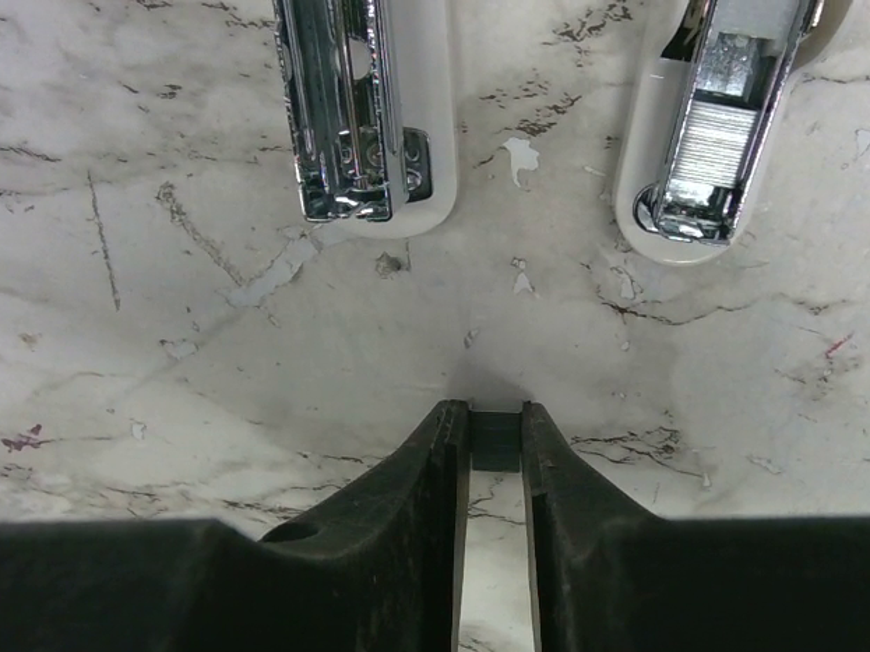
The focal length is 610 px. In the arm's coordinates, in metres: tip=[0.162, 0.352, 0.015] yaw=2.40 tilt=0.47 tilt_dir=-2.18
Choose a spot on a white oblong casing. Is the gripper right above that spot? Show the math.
White oblong casing: at (423, 41)
Where the gripper would land: (495, 413)
Error right in the picture ~ -0.011 m
Error up in the picture ~ 0.083 m
Picture right, in the arm's axes = (cos(yaw), sin(yaw)) = (cos(2.40), sin(2.40)) = (-0.737, 0.675)
Picture up, in the arm's axes = (-sin(yaw), cos(yaw)) = (-0.675, -0.737)
Move = error right * picture right + error up * picture up = -0.011 * (-0.737, 0.675) + 0.083 * (-0.675, -0.737) = (-0.048, -0.069) m
Goal = tip + move = (0.162, 0.352) + (-0.048, -0.069) = (0.114, 0.283) m
Distance to move = sqrt((-0.048)**2 + (-0.069)**2) = 0.084 m
Lined up (within 0.02 m)? 0.084 >= 0.02, so no
